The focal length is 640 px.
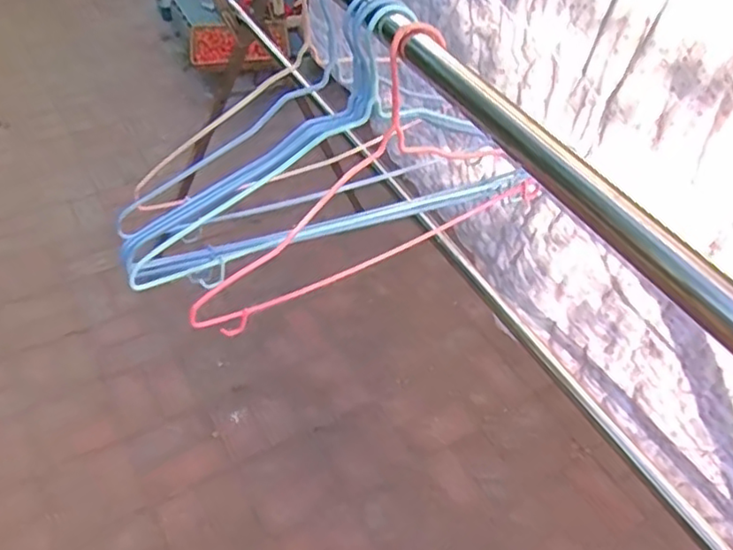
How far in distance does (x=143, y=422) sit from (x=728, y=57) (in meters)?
1.381

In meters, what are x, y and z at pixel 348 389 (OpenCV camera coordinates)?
(-0.046, 0.300, 1.663)

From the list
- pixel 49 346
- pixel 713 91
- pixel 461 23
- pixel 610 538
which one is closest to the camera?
pixel 713 91

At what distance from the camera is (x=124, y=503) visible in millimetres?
1379

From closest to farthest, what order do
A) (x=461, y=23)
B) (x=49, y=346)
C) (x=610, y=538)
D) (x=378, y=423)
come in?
(x=461, y=23)
(x=610, y=538)
(x=378, y=423)
(x=49, y=346)

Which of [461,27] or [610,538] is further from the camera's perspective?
[610,538]

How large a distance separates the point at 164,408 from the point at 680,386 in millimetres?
1166

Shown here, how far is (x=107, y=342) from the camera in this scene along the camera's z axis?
1.688 meters

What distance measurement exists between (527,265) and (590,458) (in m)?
0.737

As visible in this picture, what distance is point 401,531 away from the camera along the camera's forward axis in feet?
4.523

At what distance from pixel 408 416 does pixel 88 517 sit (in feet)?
2.479

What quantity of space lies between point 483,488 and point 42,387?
1.106 meters

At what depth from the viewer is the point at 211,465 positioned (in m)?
1.457

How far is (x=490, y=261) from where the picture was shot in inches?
45.43

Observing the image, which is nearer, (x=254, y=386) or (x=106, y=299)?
(x=254, y=386)

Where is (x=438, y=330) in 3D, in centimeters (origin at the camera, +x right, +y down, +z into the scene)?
(20.4, 15.7, 180.9)

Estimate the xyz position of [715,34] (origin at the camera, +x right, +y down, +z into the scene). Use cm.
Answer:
(38.2, -26.3, 69.5)

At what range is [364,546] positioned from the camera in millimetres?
1340

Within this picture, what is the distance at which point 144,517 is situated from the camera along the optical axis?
1.358 metres

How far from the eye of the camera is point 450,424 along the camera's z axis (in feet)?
5.228

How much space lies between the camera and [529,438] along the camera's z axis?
5.176 ft

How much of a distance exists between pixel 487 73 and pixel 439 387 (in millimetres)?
897

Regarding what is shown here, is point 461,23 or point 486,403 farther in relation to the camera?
point 486,403
